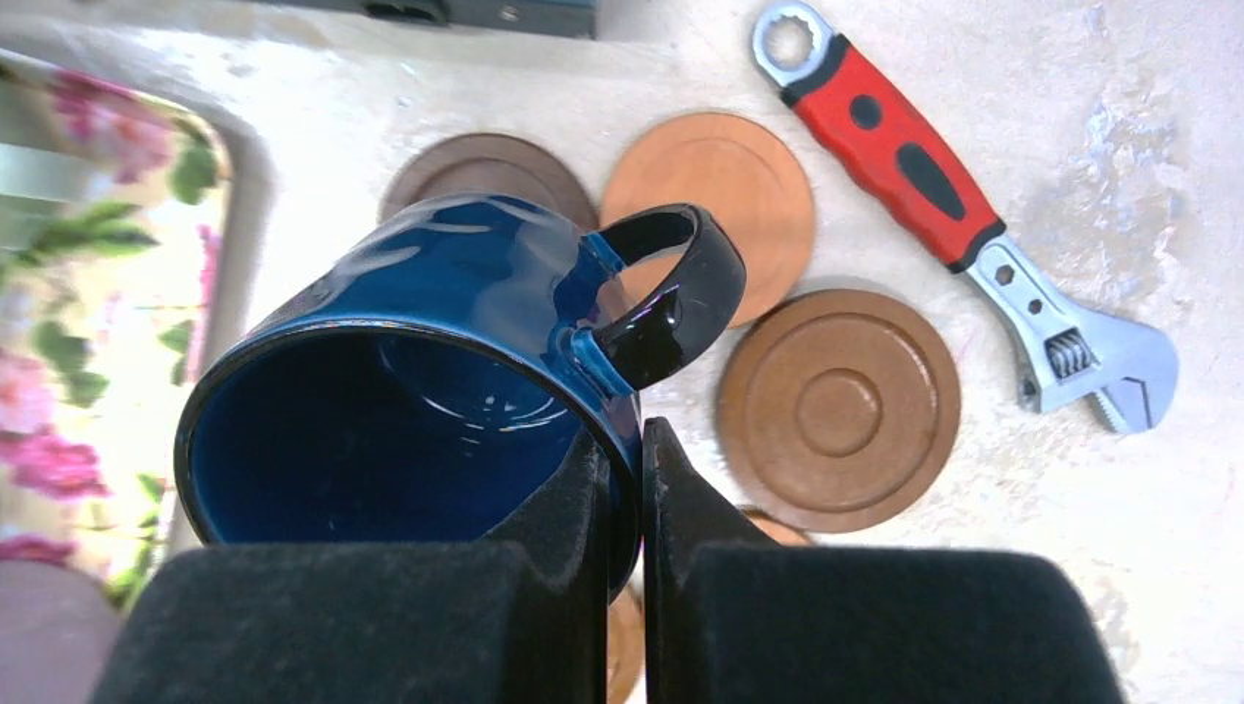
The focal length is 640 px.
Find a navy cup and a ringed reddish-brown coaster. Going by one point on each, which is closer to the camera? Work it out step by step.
Navy cup: pixel (395, 407), depth ≈ 16.5 cm
Ringed reddish-brown coaster: pixel (839, 382), depth ≈ 28.1 cm
Compare the depths: 16.5 < 28.1
Closer: navy cup
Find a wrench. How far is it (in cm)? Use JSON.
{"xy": [1099, 355], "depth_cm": 28.1}
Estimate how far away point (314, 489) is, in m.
0.142
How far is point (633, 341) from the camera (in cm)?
10.9
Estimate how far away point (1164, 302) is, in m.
0.295
